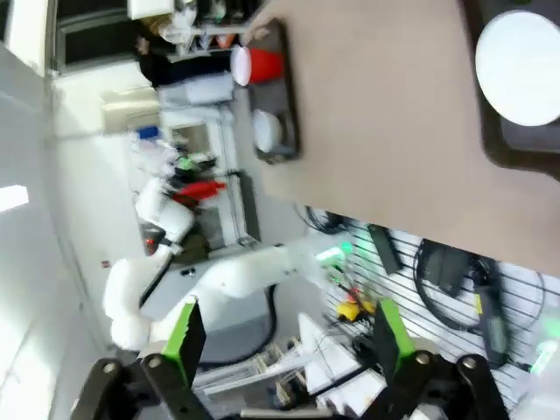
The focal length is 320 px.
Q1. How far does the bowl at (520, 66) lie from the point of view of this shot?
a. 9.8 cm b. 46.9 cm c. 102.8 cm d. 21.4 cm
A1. d.

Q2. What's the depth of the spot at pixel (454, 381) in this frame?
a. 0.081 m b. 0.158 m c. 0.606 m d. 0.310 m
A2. a.

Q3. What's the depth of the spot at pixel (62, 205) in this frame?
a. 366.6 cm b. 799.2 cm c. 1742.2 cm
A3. a.

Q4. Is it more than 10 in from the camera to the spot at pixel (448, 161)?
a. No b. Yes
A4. b.

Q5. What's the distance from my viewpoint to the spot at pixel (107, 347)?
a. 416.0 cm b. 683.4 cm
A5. a.

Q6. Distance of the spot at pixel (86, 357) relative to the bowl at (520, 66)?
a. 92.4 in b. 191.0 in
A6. b.

